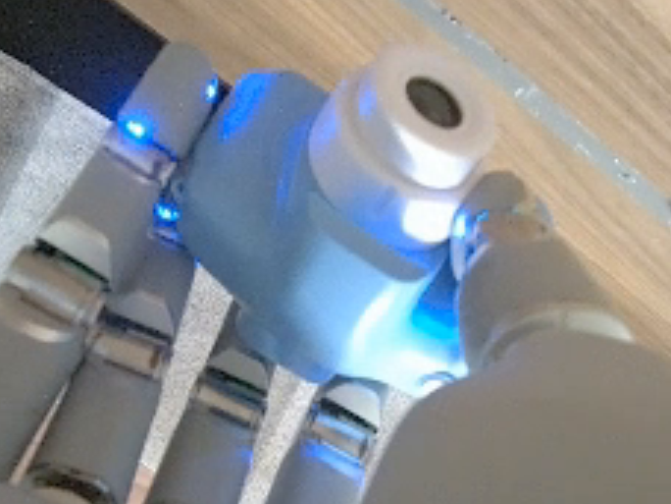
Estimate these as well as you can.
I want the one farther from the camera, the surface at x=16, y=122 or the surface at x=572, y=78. surface at x=16, y=122
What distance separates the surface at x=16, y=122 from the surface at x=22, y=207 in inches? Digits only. 1.9
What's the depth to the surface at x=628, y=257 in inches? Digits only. 15.4
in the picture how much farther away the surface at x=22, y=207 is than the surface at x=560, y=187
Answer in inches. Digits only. 2.4
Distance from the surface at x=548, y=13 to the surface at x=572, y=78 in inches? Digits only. 1.3
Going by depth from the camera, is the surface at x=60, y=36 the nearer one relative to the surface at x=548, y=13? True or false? False.
